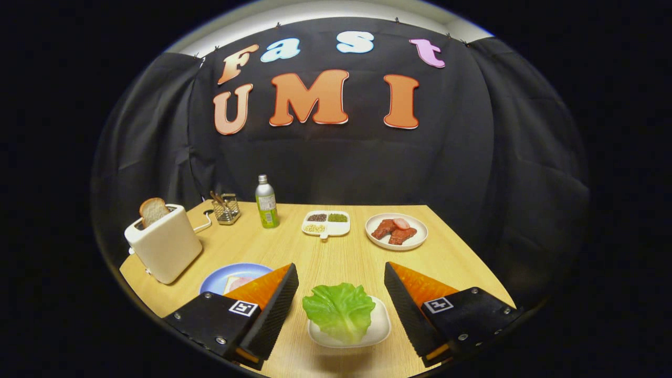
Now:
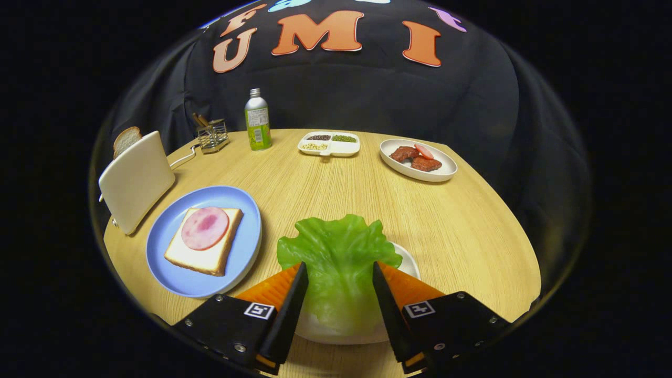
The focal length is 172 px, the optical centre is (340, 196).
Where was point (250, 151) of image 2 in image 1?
[263, 229]
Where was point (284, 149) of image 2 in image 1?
[291, 229]
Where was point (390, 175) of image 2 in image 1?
[373, 249]
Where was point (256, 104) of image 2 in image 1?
[265, 191]
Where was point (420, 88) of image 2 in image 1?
[399, 157]
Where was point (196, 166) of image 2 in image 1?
[217, 236]
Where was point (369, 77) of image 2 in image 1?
[355, 153]
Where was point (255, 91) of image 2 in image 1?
[263, 178]
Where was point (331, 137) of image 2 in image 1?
[327, 217]
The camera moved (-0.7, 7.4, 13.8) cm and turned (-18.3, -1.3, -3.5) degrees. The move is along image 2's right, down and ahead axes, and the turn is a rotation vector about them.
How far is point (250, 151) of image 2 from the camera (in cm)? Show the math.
Same point in image 1: (263, 229)
Lens distortion: too large to triangulate
Depth by eye ≈ 42.4 cm
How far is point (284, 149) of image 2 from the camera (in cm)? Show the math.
Same point in image 1: (291, 229)
Lens distortion: too large to triangulate
Depth by eye ≈ 43.3 cm
